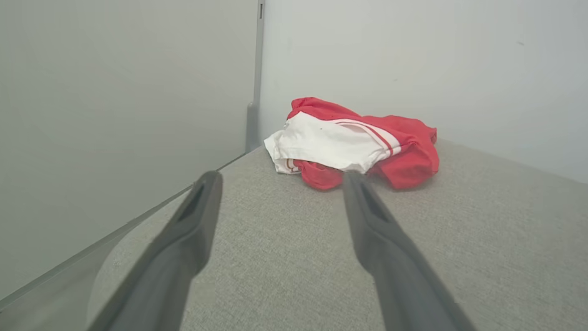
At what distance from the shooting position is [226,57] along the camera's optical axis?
77.3 cm

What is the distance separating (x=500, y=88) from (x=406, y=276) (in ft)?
2.26

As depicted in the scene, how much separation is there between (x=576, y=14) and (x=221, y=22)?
0.70 meters

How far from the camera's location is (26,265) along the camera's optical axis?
1.672 ft

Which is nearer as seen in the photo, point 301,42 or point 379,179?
point 379,179

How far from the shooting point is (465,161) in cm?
44.2

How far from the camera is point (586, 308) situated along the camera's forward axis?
24.0 centimetres

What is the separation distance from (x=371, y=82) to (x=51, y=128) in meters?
0.66

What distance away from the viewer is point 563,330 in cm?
22.6

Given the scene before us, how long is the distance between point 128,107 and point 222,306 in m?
0.49

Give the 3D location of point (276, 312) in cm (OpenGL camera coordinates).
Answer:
(-1.4, -11.5, -24.0)

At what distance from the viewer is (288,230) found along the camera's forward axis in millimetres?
308

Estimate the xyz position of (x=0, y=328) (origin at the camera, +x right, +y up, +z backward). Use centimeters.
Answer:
(-49.2, -27.5, -48.9)

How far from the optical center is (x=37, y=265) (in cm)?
52.6

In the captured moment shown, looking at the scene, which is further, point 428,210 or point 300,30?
point 300,30

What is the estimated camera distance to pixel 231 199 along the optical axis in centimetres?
35.0

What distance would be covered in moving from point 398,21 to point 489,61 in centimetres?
20.4

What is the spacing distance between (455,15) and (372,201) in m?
0.67

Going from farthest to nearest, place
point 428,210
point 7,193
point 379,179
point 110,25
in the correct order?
1. point 110,25
2. point 7,193
3. point 379,179
4. point 428,210

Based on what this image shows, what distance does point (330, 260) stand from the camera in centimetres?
27.8

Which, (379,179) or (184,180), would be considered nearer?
(379,179)

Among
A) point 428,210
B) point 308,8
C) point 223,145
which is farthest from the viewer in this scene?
point 223,145

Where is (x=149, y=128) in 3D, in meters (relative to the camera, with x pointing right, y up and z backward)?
(-0.309, 0.078, -0.648)
